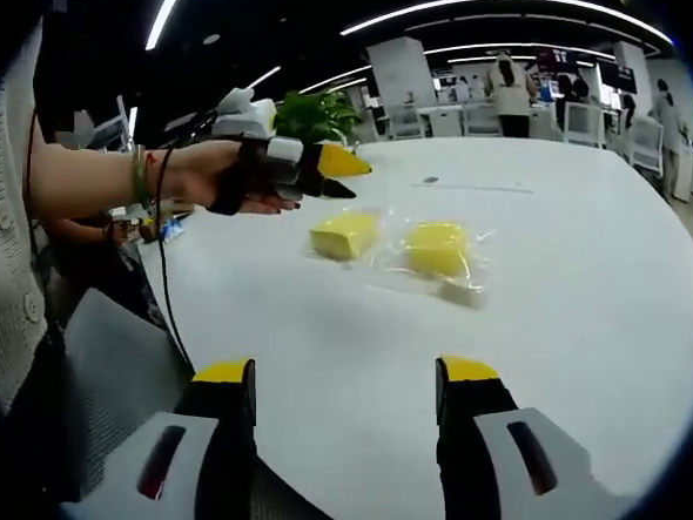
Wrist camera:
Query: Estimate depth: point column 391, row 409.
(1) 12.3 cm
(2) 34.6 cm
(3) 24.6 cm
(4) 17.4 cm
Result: 4
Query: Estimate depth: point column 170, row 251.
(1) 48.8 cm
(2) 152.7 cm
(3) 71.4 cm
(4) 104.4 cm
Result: 3
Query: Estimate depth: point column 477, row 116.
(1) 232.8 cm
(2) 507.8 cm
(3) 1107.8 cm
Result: 1
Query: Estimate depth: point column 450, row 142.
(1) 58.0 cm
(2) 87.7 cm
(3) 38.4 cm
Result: 2
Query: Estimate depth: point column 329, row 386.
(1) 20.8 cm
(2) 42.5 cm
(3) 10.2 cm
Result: 1
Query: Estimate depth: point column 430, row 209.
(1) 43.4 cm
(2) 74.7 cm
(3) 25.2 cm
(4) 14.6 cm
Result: 1
